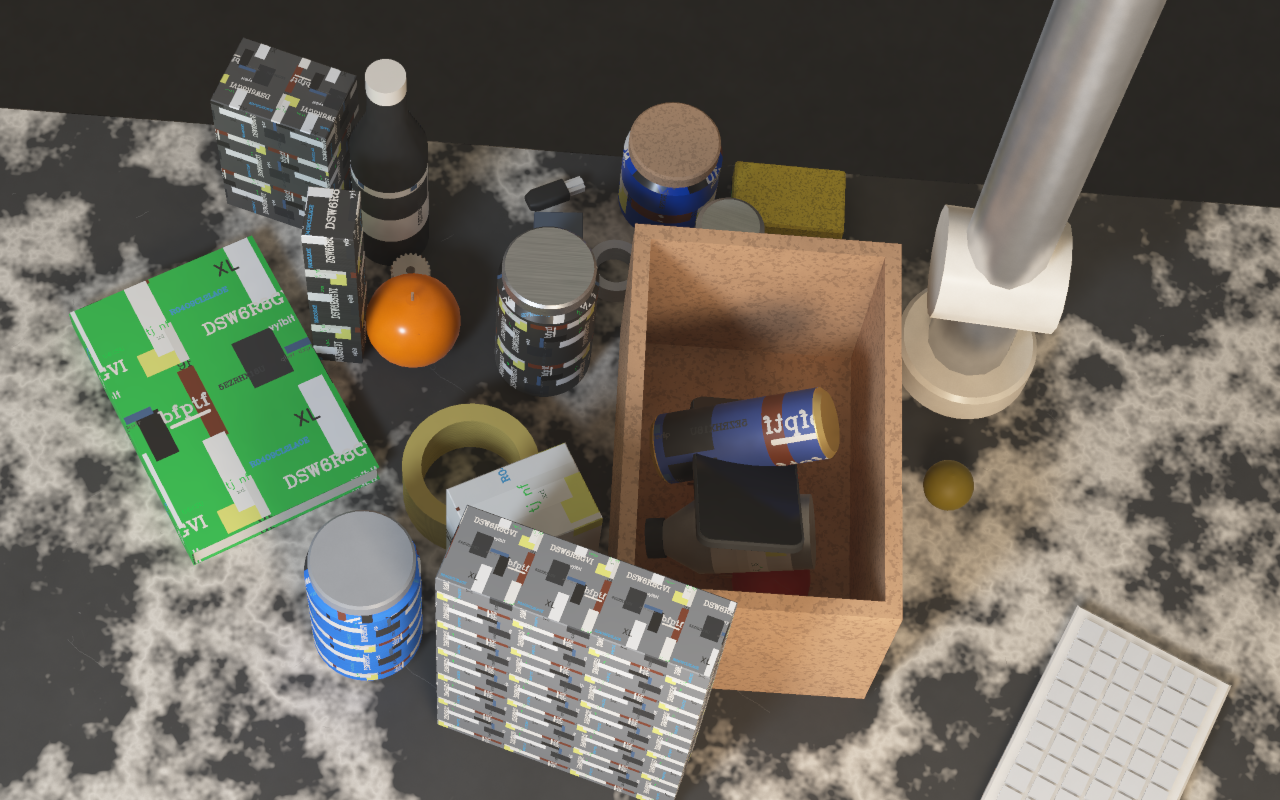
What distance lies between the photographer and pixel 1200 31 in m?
2.975

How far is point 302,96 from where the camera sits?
5.909 feet

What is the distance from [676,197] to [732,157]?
974 millimetres

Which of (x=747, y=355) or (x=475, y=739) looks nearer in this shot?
(x=475, y=739)

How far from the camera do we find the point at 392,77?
1.724m

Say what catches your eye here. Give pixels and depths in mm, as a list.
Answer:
- jar (364, 594): 1637 mm

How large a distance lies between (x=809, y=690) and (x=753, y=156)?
3.896 ft

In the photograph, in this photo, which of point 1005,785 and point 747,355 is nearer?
point 1005,785

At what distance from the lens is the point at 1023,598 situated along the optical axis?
6.006 feet

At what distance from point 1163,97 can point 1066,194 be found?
1.359 meters

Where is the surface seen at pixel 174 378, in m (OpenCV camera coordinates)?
(-0.363, -0.017, 1.835)

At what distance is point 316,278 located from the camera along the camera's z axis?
5.759 ft

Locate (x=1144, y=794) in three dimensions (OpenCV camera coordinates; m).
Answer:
(0.375, 0.293, 1.750)

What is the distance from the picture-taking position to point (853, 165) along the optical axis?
2850 millimetres

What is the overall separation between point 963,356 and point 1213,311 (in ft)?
0.820

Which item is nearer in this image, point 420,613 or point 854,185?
point 420,613

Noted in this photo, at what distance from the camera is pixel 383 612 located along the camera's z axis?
5.412ft

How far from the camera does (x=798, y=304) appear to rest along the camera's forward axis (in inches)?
72.10
